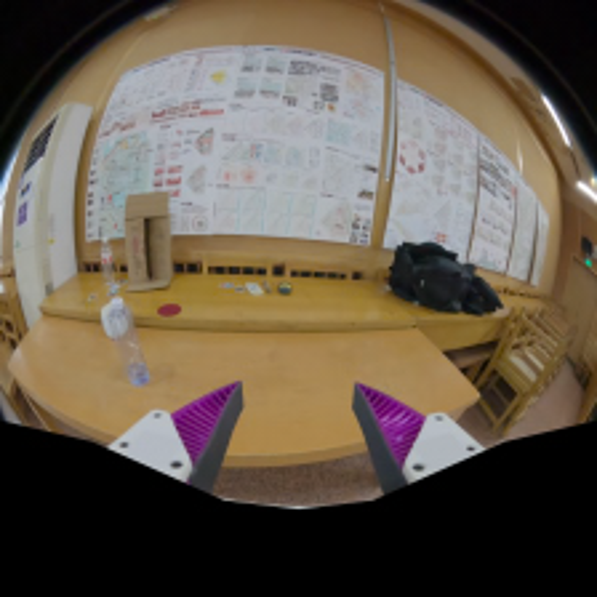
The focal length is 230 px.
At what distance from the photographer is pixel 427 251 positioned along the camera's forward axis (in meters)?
1.021

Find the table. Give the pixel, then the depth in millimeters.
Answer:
(267,374), 602 millimeters

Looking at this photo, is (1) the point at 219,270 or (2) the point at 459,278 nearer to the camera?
(2) the point at 459,278

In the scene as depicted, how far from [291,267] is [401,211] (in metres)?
0.720

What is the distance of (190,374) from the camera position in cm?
54.7

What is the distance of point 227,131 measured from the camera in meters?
0.864

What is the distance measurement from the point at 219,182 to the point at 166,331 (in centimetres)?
72.1

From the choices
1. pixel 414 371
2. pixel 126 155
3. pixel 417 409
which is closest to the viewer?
pixel 417 409

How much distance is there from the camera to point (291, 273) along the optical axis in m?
1.220

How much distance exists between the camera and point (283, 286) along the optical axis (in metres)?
0.972

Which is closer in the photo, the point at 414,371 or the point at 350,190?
the point at 414,371

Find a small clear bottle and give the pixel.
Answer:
(115, 318)

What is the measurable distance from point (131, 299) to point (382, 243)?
129.2cm

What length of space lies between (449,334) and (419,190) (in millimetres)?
855

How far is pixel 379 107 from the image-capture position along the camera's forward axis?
910mm

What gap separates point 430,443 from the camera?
0.233 ft

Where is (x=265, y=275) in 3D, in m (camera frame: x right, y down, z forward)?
(-0.170, -0.111, 1.172)

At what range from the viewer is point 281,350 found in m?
0.704

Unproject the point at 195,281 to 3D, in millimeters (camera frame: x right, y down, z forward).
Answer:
(-473, -76, 1000)
